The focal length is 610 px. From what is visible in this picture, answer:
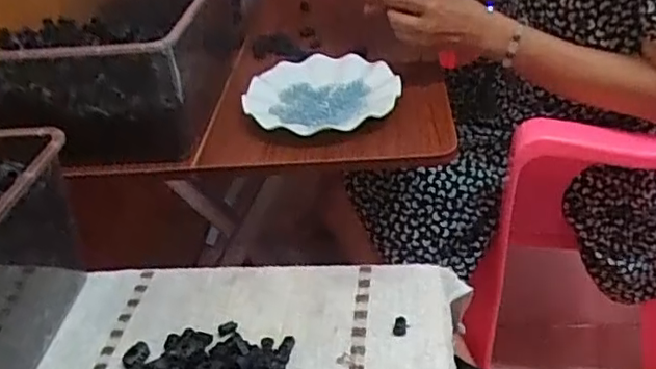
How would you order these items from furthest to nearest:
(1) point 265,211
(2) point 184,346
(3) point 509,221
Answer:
(1) point 265,211, (3) point 509,221, (2) point 184,346

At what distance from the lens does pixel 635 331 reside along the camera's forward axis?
3.586ft

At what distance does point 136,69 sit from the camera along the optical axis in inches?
28.07

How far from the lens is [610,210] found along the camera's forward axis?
0.778 m

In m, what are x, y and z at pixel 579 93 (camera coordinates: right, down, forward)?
(0.292, -0.106, 0.701)

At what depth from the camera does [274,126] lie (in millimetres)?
684

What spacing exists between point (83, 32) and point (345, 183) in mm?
413

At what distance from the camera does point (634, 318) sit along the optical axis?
1072 mm

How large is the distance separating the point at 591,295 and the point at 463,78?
458mm

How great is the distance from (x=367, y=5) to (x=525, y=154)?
292 mm

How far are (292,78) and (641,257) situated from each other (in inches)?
20.32

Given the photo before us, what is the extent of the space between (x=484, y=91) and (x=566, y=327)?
0.512 m

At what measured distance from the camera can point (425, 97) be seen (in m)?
0.709

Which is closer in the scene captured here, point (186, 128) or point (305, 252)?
point (186, 128)

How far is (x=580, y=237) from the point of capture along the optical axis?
2.591ft

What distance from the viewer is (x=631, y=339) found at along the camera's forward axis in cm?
110.5

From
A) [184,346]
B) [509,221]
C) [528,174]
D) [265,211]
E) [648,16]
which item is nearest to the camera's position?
[184,346]

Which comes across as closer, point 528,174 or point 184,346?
point 184,346

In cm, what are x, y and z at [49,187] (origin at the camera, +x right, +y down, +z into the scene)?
(-22.8, 0.2, 50.5)

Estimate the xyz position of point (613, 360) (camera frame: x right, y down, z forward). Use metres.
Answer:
(0.535, 0.329, 1.132)

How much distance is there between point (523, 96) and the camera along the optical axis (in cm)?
82.2

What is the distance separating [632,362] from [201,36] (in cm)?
95.2

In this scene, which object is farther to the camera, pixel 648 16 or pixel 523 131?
pixel 523 131
